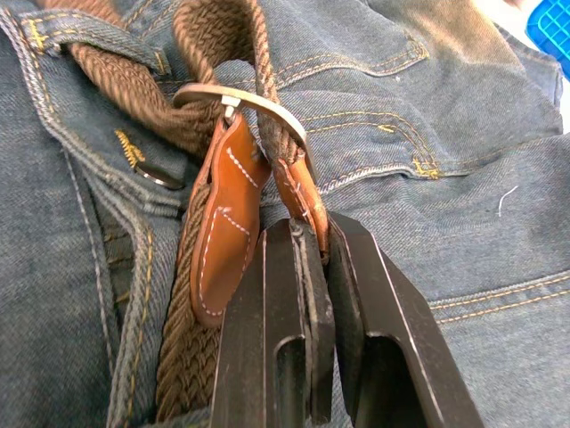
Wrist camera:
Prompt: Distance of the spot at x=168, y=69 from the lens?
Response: 0.137 m

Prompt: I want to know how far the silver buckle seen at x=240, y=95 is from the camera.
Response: 0.086 m

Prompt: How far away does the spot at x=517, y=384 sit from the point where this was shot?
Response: 0.120 m

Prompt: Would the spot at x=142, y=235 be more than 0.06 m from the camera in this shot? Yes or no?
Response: yes

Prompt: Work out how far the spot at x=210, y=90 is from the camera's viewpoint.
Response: 0.088 m

